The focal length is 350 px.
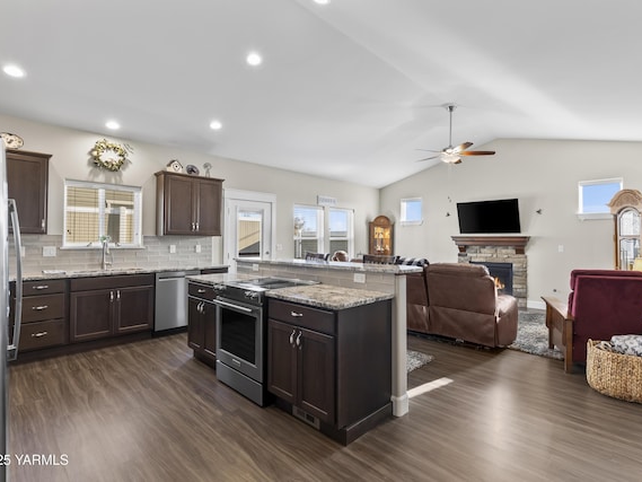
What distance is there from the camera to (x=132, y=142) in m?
5.12

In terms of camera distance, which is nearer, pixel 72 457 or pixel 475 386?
pixel 72 457

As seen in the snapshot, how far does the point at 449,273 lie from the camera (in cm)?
412

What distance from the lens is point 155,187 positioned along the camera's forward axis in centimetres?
530

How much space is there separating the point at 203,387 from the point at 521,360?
3.29 m

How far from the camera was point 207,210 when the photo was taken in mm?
5496

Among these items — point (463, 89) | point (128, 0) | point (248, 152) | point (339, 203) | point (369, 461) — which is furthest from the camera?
point (339, 203)

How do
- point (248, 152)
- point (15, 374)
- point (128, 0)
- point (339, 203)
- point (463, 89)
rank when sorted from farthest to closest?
point (339, 203)
point (248, 152)
point (463, 89)
point (15, 374)
point (128, 0)

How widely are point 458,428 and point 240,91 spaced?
4.13 m

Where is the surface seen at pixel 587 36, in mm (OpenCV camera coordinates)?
(2119, -1623, 2692)

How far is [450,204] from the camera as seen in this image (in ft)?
25.9

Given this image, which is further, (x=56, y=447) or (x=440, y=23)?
(x=440, y=23)

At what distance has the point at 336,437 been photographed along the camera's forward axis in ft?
7.49

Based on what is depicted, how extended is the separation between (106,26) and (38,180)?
84.8 inches

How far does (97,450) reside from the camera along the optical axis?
87.5 inches

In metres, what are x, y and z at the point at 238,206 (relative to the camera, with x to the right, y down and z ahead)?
(-1.48, -0.63, 6.30)

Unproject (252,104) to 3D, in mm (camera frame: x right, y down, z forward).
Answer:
(-897, -1790, 4572)

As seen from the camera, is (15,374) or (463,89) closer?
(15,374)

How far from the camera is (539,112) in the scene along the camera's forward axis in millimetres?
4972

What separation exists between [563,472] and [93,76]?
5043 millimetres

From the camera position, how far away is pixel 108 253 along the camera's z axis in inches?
192

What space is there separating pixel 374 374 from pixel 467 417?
80 centimetres

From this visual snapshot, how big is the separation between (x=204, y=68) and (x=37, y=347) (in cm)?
357
